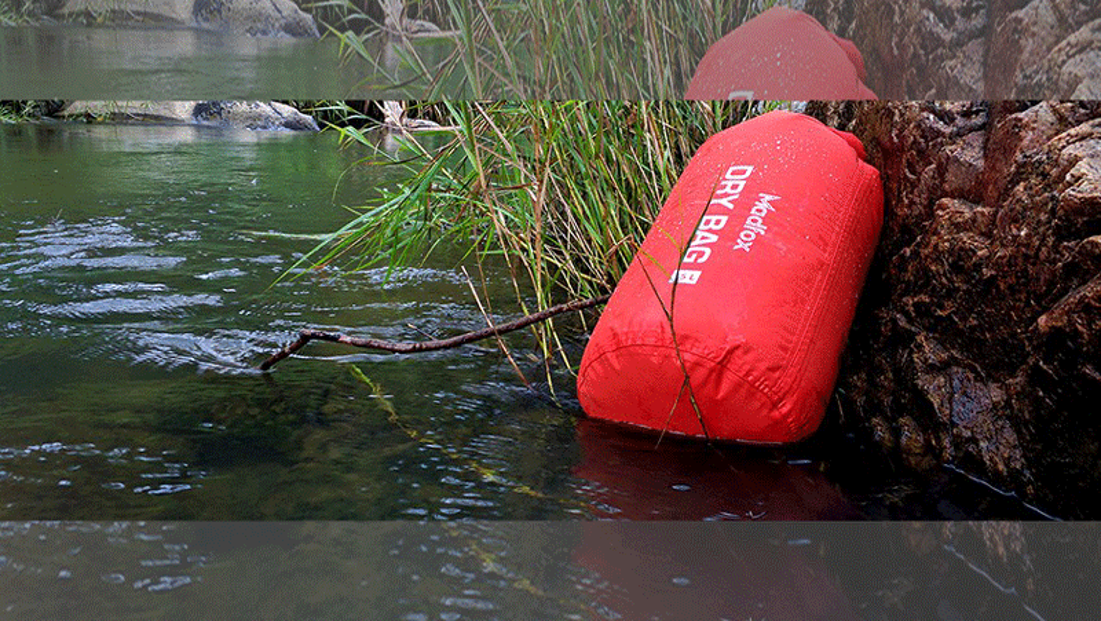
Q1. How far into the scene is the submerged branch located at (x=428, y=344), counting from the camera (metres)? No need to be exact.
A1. The submerged branch located at (x=428, y=344) sits 1.5 m from the camera.

